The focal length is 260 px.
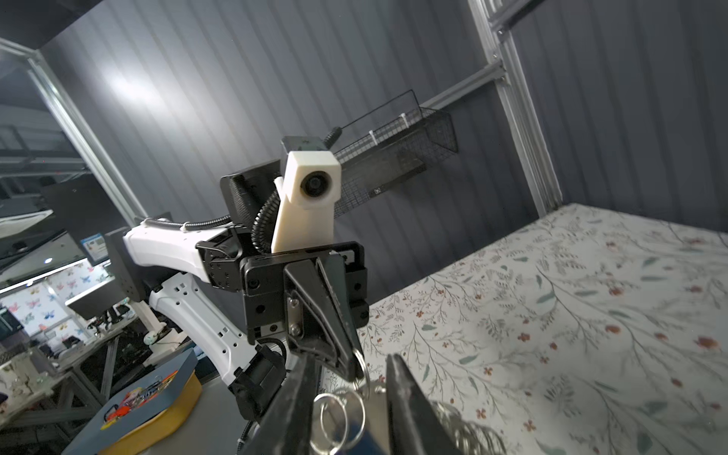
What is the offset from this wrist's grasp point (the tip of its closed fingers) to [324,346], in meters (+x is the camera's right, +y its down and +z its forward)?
(-0.016, 0.027, 0.074)

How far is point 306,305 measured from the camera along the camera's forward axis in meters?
0.164

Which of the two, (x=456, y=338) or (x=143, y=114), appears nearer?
(x=456, y=338)

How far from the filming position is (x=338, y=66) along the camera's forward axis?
652mm

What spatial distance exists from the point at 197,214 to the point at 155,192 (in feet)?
0.398

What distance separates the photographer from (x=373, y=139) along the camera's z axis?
66.0 centimetres

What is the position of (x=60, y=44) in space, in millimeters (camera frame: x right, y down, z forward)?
(-712, -407, 624)

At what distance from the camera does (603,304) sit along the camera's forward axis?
0.384 metres

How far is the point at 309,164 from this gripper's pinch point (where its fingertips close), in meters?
0.112

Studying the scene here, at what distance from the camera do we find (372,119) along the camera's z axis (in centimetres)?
66.9

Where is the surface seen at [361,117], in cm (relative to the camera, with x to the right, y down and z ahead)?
(2.8, -25.1, 66.0)

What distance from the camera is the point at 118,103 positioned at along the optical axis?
65.2cm

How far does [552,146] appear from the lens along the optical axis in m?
0.647

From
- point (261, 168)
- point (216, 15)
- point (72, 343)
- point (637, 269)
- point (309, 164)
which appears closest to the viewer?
point (309, 164)

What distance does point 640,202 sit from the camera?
1.656ft

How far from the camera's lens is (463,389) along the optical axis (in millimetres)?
378

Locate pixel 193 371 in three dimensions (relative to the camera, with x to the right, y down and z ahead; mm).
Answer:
(-455, 406, 739)

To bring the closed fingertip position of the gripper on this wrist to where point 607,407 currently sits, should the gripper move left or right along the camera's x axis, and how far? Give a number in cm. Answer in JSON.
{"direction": "right", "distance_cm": 28.5}

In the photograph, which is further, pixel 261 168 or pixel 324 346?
pixel 261 168

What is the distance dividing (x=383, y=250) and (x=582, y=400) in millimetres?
495

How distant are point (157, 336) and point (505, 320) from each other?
1.395 m

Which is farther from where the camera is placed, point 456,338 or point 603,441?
point 456,338

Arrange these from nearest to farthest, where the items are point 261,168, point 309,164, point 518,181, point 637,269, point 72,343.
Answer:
point 309,164 → point 261,168 → point 637,269 → point 518,181 → point 72,343

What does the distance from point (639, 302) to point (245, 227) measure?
539mm

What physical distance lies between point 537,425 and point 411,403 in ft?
1.157

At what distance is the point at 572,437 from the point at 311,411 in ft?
1.200

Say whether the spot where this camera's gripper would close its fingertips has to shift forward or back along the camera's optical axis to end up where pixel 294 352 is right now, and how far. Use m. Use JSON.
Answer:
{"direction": "forward", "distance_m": 0.093}
